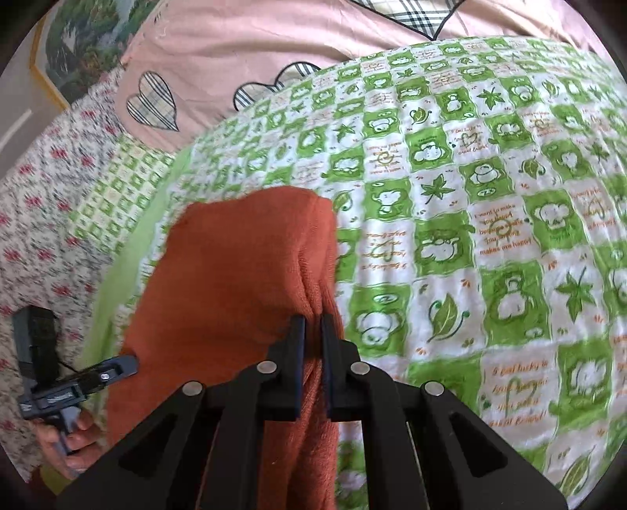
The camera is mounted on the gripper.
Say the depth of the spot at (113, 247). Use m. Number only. 0.501
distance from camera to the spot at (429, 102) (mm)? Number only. 186
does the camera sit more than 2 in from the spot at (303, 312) Yes.
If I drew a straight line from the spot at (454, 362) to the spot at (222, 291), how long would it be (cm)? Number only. 14.1
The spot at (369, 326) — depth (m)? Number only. 0.135
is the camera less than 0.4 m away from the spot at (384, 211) Yes.
